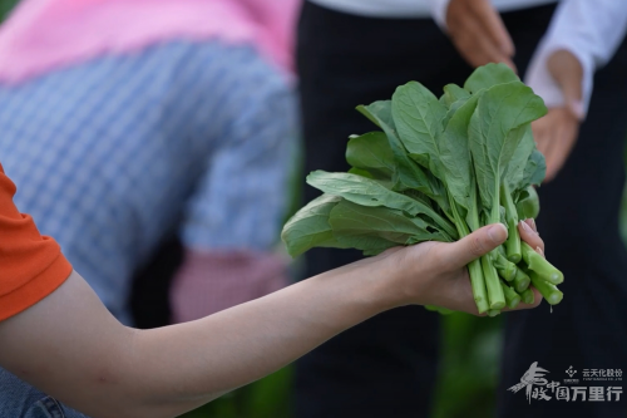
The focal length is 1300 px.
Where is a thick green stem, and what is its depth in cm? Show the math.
Pixel: (472, 265)
Edge pixels: (449, 195), (485, 311)
Size in pixels = sqrt((485 - 449)^2 + (311 - 195)^2) = 121 px
Real size ≈ 10.3 cm
Depth = focal length * real size / size in pixels = 1300 * 10.3 / 121 = 110.7 cm
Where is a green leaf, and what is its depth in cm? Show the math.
Pixel: (373, 195)
Edge pixels: (309, 175), (454, 230)
Size in pixels = sqrt((454 - 309)^2 + (230 - 175)^2) = 155 px
Real size ≈ 13.5 cm
Depth = focal length * real size / size in pixels = 1300 * 13.5 / 155 = 113.2 cm
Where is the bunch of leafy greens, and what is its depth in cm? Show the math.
Pixel: (440, 182)
Edge pixels: (285, 225), (543, 172)
Size in pixels = sqrt((543 - 285)^2 + (225 - 172)^2) = 263 px
Real size ≈ 23.4 cm
Depth = focal length * real size / size in pixels = 1300 * 23.4 / 263 = 115.7 cm
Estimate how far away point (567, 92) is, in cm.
143.9
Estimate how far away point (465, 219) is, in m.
1.152
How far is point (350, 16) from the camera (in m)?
1.583
